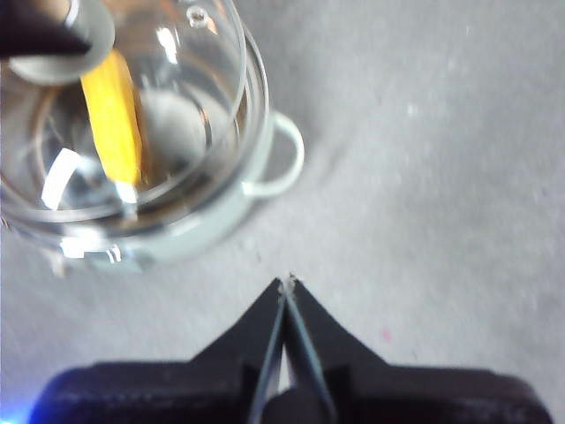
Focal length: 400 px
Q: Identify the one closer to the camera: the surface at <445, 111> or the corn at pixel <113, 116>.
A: the corn at pixel <113, 116>
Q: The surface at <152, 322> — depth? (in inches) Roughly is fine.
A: about 16 inches
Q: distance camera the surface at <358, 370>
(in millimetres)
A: about 58 millimetres
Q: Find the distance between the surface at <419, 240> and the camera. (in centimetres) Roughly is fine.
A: about 45 centimetres
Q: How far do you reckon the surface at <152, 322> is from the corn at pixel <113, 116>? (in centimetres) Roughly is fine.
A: about 20 centimetres
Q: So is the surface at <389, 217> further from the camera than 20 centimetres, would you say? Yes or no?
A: yes
